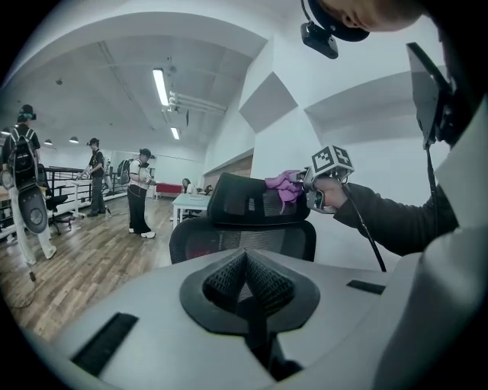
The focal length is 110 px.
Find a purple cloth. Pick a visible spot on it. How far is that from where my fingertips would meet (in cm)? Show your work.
Where the fingertips would meet: at (252, 246), depth ≈ 11.0 cm
Purple cloth: at (288, 191), depth ≈ 37.8 cm
Forward = object depth - fingertip depth = 37.8 - 11.0 = 26.8 cm
Right of the fingertips ≈ 14.4 cm
Down from the fingertips ≈ -5.9 cm
Total distance = sqrt(forward^2 + right^2 + down^2) = sqrt(26.8^2 + 14.4^2 + (-5.9)^2) = 31.0 cm
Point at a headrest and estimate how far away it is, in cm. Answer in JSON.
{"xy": [241, 201], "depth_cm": 34.1}
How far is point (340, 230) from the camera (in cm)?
39.8
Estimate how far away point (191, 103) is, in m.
2.091
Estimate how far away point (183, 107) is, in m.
2.224
